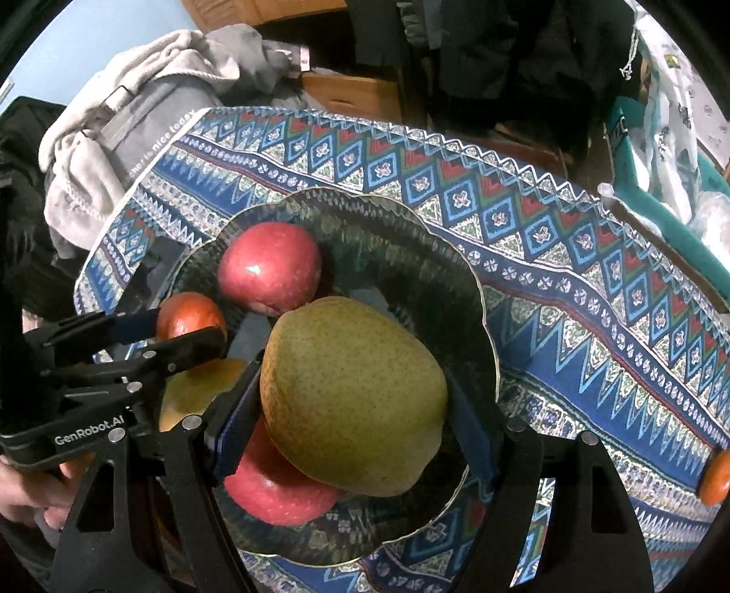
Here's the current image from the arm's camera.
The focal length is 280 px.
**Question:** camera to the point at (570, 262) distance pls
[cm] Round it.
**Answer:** about 14 centimetres

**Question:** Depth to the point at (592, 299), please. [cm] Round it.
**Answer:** about 13 centimetres

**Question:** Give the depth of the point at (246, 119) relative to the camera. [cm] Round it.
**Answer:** about 31 centimetres

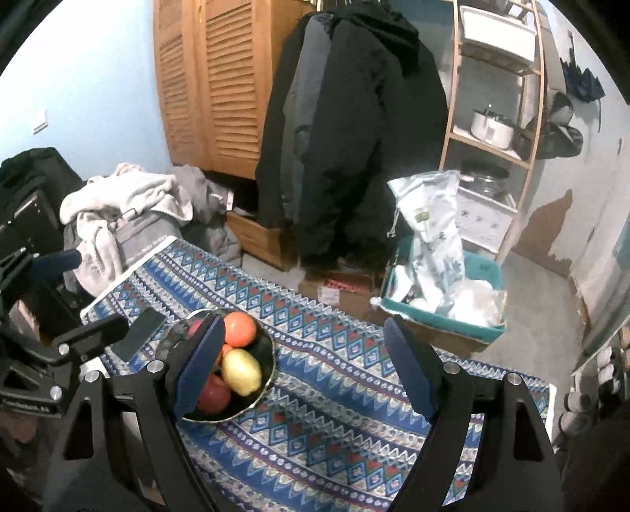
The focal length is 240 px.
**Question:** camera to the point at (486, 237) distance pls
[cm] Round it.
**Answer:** about 61 centimetres

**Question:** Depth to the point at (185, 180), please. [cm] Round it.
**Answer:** about 85 centimetres

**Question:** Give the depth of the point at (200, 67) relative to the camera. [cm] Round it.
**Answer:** about 66 centimetres

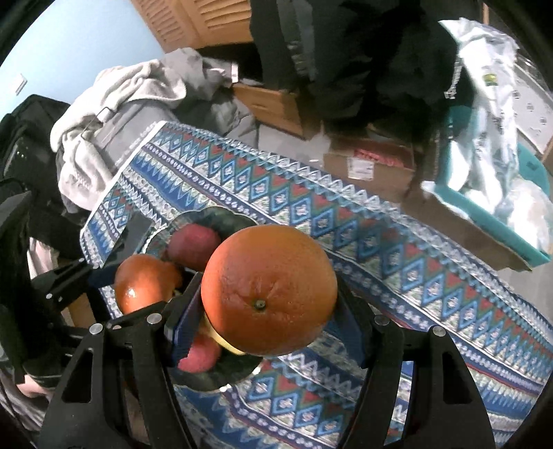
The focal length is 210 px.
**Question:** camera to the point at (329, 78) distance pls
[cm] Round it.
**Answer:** about 32 centimetres

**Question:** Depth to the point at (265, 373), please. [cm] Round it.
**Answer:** about 19 centimetres

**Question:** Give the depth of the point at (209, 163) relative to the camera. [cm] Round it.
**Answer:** about 37 centimetres

